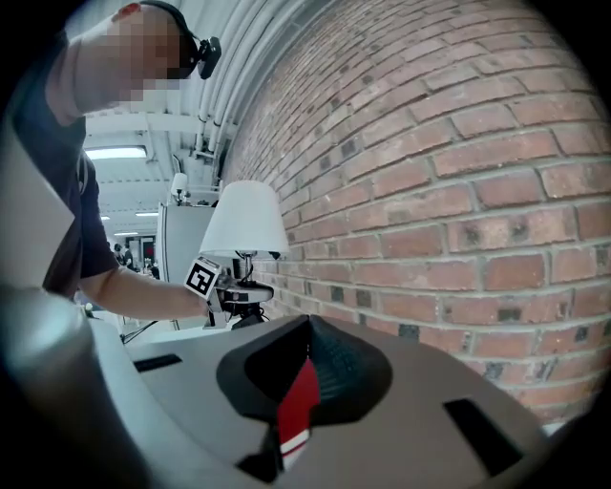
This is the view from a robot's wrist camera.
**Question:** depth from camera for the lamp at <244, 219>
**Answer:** 0.249 metres

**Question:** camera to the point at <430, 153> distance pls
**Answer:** 0.178 metres

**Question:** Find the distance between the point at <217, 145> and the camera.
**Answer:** 1.419 metres

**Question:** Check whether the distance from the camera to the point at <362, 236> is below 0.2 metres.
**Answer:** No

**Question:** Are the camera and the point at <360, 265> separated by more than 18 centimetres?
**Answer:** Yes

